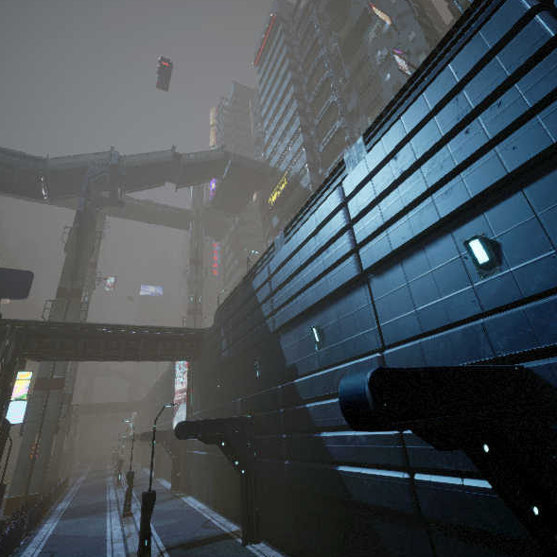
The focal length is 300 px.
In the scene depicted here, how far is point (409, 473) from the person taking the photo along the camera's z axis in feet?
23.3

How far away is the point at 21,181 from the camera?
1163 inches

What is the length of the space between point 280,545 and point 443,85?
636 inches

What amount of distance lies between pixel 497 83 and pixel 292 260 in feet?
28.1

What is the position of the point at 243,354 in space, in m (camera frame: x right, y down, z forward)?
(-2.03, 4.38, 17.49)

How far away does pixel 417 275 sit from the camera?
7.66m

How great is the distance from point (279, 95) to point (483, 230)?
44138 mm

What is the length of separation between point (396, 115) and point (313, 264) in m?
5.50

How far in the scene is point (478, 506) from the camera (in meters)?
5.61

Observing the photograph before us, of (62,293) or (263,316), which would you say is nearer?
(263,316)

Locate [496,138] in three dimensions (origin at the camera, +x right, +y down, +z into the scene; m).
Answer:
(4.44, -2.84, 6.19)

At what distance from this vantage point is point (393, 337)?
8073 mm

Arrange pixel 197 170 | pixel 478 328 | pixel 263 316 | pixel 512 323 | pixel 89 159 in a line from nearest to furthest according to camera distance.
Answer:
pixel 512 323
pixel 478 328
pixel 263 316
pixel 89 159
pixel 197 170

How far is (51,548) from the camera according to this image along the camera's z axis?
47.6 ft

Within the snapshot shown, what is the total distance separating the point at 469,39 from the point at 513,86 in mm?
2631

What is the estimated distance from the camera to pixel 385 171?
8821mm

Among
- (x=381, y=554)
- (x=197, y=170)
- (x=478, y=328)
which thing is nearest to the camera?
(x=478, y=328)

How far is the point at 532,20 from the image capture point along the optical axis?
5.82m

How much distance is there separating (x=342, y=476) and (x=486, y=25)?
11.8 m

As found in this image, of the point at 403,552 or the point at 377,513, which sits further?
the point at 377,513

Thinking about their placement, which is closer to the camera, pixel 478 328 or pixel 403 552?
pixel 478 328

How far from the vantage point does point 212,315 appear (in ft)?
257

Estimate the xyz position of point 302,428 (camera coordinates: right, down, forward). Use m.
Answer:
(0.86, 5.50, 11.03)
